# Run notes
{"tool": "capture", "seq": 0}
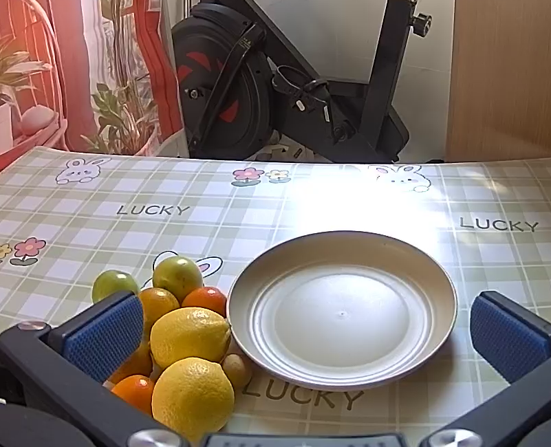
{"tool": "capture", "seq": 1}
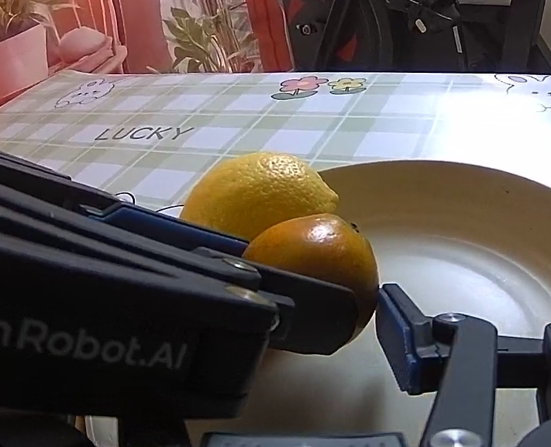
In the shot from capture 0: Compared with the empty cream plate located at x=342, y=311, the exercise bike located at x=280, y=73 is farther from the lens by 631 mm.
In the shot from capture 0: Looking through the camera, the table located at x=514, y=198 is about 570 mm away.
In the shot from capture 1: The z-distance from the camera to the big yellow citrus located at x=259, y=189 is 183 mm.
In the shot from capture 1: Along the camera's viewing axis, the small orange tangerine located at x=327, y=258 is 129 mm out.
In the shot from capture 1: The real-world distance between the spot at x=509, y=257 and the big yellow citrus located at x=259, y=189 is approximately 103 mm.
